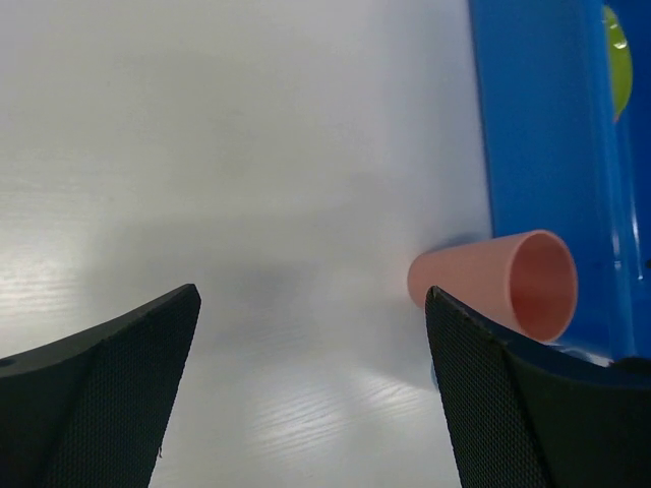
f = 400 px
The camera is separated from the bin wall seen at (539, 153) by 0.386 m.
Pixel (468, 206) has a depth from the camera of 0.447 m.
Depth-wise, of pixel (289, 365) and pixel (113, 252), the nearer is pixel (113, 252).
The actual distance between the pink cup seen at (498, 281) and pixel (113, 252) is close to 0.276 m.
The distance from the camera to the pink cup seen at (498, 281) is 0.287 m.
